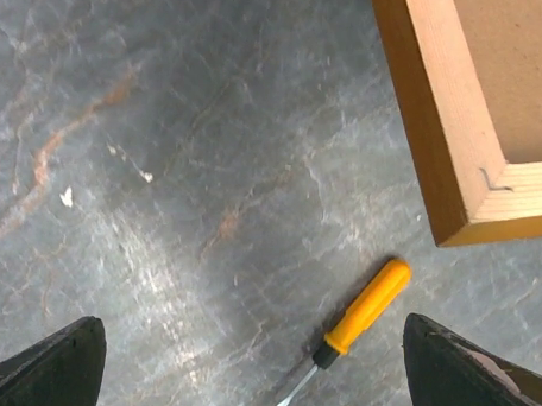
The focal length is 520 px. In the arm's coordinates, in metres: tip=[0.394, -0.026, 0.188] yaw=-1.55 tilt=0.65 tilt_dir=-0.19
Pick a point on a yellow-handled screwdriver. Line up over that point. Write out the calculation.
Yellow-handled screwdriver: at (389, 283)
Going straight down, the gripper lands at: (211, 222)
Gap right in the picture ≈ 0.114 m
Gap up in the picture ≈ -0.042 m
Picture right, in the arm's axes = (cos(yaw), sin(yaw)) = (cos(-1.55), sin(-1.55)) = (0.021, -1.000)
Picture up, in the arm's axes = (-sin(yaw), cos(yaw)) = (1.000, 0.021)
Move = gap right * picture right + gap up * picture up = 0.114 * (0.021, -1.000) + (-0.042) * (1.000, 0.021) = (-0.040, -0.115) m
New position = tip + move = (0.394, -0.026) + (-0.040, -0.115) = (0.354, -0.141) m
Distance to move = sqrt((-0.040)^2 + (-0.115)^2) = 0.122 m
Lined up before the move (within 0.02 m)? 0.122 >= 0.02, so no
